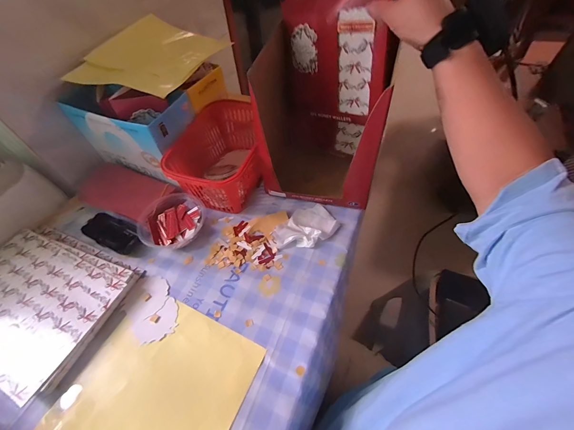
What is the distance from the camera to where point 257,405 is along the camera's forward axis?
0.335 meters

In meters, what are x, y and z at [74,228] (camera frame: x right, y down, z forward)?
(-0.410, 0.026, 0.508)

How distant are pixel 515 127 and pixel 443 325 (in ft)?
1.703

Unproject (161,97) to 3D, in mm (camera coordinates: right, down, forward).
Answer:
(-208, -194, 435)

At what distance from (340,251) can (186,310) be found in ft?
0.873

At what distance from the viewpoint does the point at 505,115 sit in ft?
0.954

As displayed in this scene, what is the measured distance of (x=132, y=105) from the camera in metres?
0.441

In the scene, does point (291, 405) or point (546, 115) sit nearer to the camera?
point (291, 405)

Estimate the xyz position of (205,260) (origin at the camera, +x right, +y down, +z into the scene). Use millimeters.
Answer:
(-141, 79, 456)

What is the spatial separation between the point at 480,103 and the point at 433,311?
52.9cm

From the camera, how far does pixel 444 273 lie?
28.02 inches

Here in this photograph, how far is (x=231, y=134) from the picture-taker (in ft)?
1.971

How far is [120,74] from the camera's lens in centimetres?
48.2

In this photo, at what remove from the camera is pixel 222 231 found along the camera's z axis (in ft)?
1.611

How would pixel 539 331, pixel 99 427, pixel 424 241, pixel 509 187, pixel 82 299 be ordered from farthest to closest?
1. pixel 424 241
2. pixel 82 299
3. pixel 99 427
4. pixel 509 187
5. pixel 539 331

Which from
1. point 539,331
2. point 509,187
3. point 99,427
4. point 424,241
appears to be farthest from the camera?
point 424,241

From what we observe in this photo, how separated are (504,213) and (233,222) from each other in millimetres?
397

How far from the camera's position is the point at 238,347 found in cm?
37.3

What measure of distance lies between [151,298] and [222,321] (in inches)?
4.86

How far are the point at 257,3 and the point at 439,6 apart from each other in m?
1.299

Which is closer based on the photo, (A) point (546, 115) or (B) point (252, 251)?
(B) point (252, 251)

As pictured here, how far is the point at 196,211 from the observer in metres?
0.493
